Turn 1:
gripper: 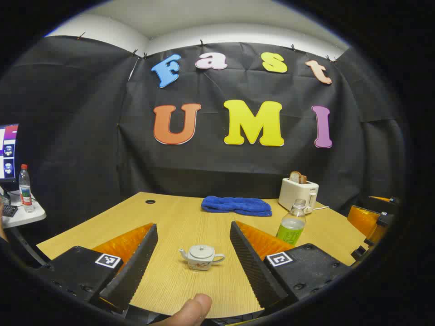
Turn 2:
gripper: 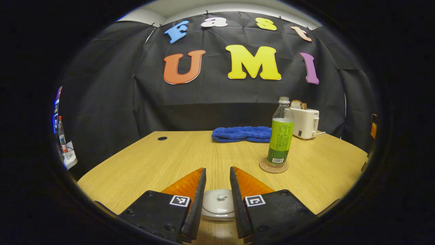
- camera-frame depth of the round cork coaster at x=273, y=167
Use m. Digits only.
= 0.246
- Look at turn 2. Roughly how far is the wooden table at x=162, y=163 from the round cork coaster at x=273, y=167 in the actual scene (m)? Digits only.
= 0.324
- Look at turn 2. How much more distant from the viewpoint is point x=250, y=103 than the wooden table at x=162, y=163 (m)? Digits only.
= 0.298
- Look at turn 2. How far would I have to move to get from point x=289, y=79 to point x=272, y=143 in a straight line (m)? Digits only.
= 0.567
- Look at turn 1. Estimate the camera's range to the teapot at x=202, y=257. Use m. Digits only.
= 0.229
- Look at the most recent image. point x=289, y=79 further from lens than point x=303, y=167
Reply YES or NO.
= YES
